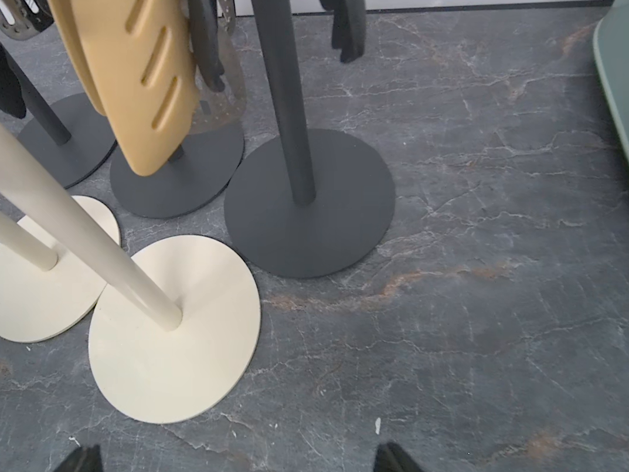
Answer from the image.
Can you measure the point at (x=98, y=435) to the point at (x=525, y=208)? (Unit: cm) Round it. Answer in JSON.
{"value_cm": 34}
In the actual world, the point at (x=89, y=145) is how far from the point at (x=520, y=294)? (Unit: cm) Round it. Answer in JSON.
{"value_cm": 41}
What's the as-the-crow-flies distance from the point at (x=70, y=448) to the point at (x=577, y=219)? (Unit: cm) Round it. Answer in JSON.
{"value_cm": 38}
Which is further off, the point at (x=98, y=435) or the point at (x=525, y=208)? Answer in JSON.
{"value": "point at (x=525, y=208)"}
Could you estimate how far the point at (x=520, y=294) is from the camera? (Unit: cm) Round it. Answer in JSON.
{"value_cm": 29}
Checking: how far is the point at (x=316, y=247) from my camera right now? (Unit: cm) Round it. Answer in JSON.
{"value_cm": 31}
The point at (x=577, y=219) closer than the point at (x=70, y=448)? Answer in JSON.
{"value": false}
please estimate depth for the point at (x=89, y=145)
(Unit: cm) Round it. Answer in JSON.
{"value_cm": 39}
